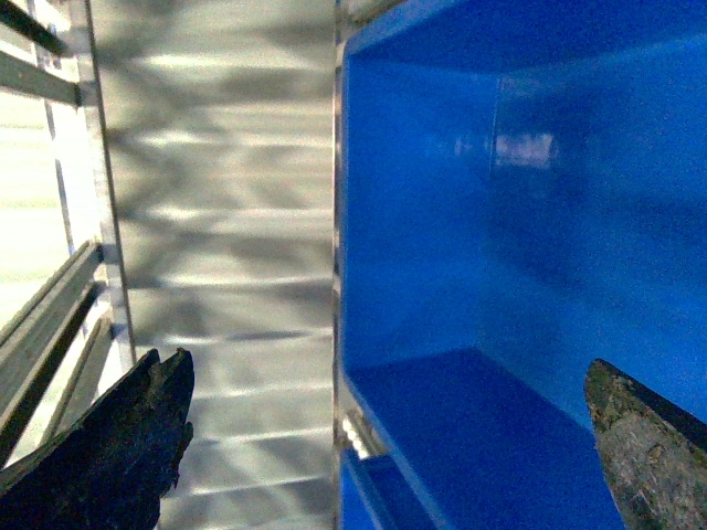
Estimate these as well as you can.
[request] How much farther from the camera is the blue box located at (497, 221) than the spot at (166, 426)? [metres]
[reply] Roughly 0.406 meters farther from the camera.
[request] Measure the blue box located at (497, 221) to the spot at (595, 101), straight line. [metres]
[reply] I get 0.163 meters.
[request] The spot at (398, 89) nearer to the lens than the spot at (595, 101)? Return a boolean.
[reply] false
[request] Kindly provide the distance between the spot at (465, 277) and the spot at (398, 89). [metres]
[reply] Close to 0.226 meters.
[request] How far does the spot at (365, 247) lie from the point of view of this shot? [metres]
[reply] I'd estimate 0.486 meters.
